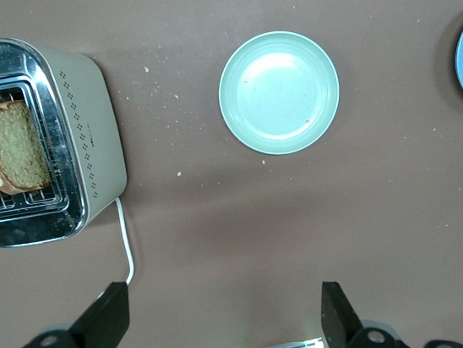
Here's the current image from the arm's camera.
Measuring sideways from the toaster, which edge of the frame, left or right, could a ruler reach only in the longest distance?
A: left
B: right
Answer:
B
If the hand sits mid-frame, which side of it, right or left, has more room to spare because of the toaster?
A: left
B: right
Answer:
B
